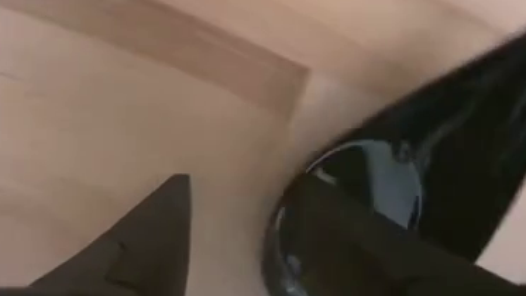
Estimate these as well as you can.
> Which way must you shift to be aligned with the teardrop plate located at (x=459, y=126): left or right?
Right
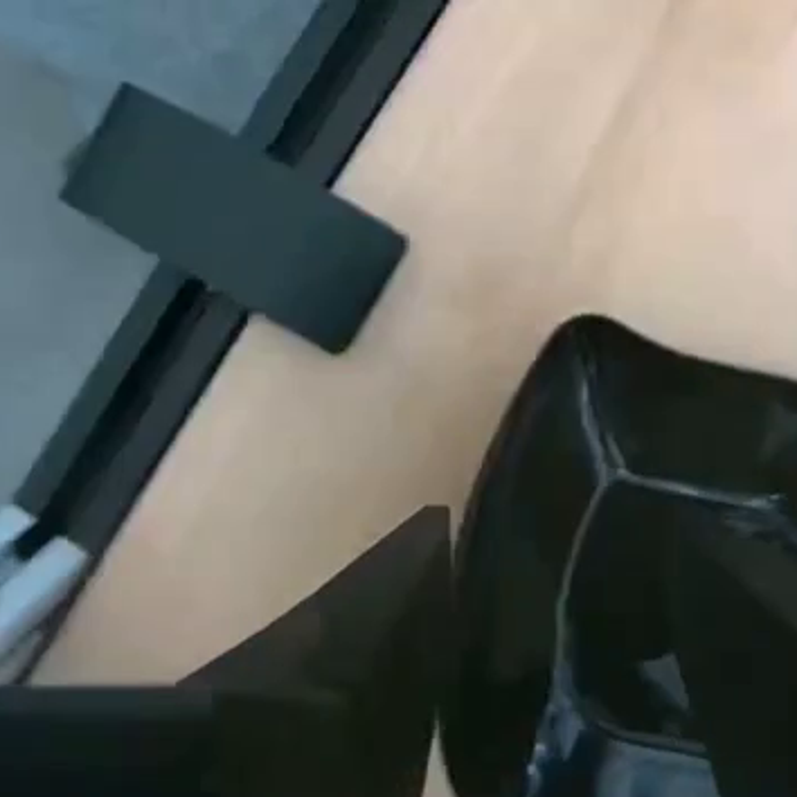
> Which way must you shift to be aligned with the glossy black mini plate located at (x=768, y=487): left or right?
Right
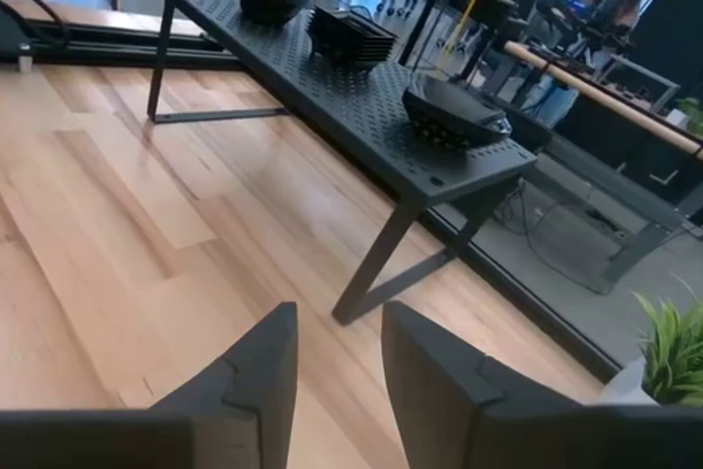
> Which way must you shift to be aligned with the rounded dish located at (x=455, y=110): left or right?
Right
